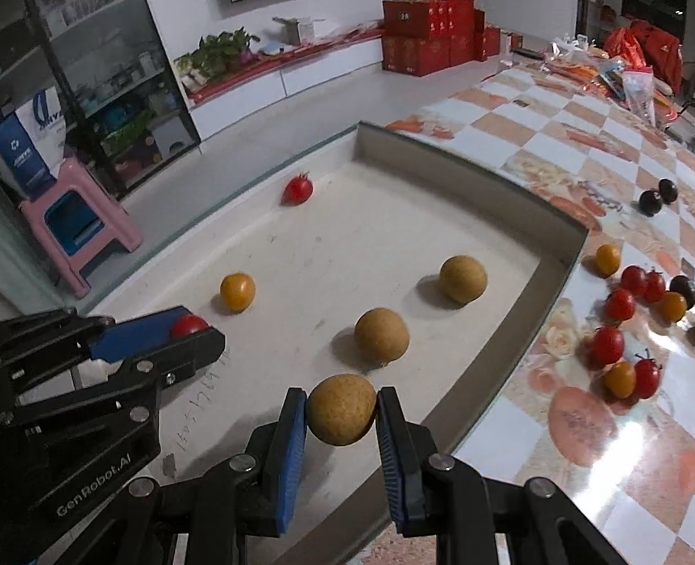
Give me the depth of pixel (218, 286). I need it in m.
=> 0.22 m
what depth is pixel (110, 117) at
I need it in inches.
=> 44 in
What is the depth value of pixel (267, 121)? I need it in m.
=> 1.65 m
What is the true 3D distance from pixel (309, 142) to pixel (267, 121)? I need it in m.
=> 0.41 m
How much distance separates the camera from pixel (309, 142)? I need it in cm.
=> 144 cm
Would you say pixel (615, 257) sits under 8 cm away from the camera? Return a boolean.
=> False
